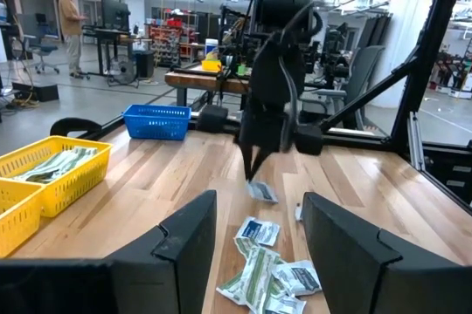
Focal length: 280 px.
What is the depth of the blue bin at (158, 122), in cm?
63.1
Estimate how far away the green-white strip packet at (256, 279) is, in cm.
30.0
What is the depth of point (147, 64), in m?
4.00
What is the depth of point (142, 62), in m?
3.99
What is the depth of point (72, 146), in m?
0.48
